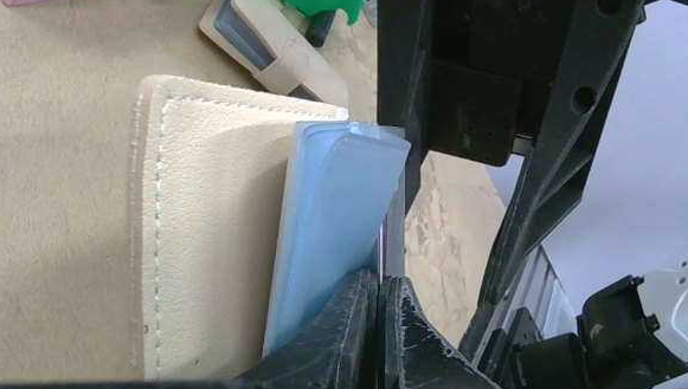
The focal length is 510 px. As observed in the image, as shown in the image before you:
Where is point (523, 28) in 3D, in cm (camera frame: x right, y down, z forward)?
(7.0, -6.5, 19.2)

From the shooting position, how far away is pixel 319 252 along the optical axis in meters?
0.115

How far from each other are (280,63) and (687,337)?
37.0 centimetres

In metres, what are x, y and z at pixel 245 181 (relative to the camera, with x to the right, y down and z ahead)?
(-0.022, -0.003, 0.119)

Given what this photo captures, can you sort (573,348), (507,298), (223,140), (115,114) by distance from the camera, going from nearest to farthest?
(223,140) → (115,114) → (573,348) → (507,298)

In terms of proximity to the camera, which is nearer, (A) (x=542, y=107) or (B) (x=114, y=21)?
(A) (x=542, y=107)

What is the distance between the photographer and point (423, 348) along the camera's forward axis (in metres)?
0.087

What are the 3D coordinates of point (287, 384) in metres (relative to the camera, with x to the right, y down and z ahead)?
(-0.008, 0.027, 0.073)

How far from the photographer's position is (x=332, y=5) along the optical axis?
43.6 centimetres

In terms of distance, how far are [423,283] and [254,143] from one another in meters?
0.330

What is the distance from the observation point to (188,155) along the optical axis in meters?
0.110

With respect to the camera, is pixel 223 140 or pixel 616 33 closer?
pixel 223 140

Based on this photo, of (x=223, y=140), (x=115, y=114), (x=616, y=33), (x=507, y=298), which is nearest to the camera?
(x=223, y=140)

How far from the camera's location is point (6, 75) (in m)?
0.223

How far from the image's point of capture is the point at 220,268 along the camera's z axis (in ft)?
0.383

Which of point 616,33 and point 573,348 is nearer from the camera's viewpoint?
point 616,33

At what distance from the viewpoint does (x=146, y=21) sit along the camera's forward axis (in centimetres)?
29.6

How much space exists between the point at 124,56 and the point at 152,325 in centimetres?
20.6

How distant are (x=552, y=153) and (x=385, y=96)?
2.70 inches

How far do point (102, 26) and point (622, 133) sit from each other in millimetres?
613

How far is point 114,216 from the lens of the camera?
0.233 meters

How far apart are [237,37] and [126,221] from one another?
0.465 ft

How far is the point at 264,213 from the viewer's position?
0.406 ft
